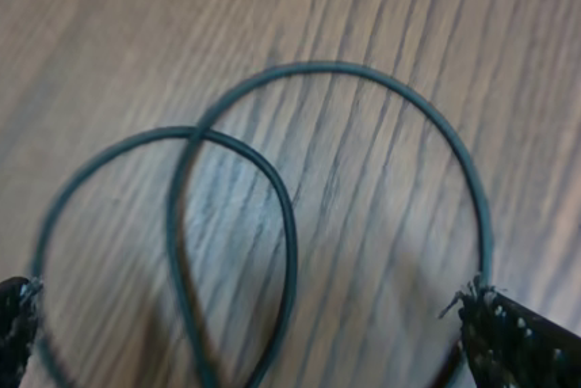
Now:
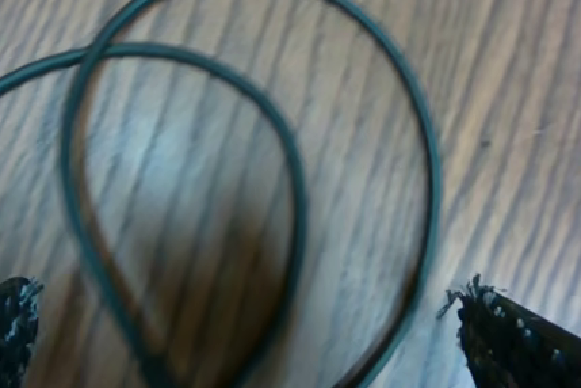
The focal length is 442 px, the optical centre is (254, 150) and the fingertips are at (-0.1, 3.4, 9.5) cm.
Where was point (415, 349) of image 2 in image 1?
out of view
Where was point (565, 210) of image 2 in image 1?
out of view
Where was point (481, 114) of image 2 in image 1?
[579, 200]
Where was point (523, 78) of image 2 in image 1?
out of view
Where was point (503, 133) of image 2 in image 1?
out of view
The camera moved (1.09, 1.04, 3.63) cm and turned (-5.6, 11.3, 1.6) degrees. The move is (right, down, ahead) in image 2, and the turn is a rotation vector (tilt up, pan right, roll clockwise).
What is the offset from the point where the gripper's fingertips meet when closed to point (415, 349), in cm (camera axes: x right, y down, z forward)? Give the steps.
Match in image 1: out of view, so can't triangulate
Depth by eye: about 13.2 cm
Right of the camera = (x - centre x) * depth / focal length = (415 - 254) * 13.2 / 442 = 4.8 cm
Down from the camera = (y - centre y) * depth / focal length = (349 - 150) * 13.2 / 442 = 5.9 cm
From the fingertips = (right, down, depth) - fingertips = (4.8, 5.9, 13.2) - (-0.1, 3.4, 9.5) = (4.9, 2.5, 3.7) cm
Would the fingertips close on that exact spot? no
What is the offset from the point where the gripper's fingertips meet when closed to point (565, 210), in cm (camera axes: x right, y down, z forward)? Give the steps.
Match in image 1: out of view, so can't triangulate
Depth by eye: about 14.3 cm
Right of the camera: about 10.2 cm
Down from the camera: about 2.0 cm
From the fingertips = (right, down, depth) - fingertips = (10.2, 2.0, 14.3) - (-0.1, 3.4, 9.5) = (10.3, -1.4, 4.8) cm
Would the fingertips close on that exact spot? no
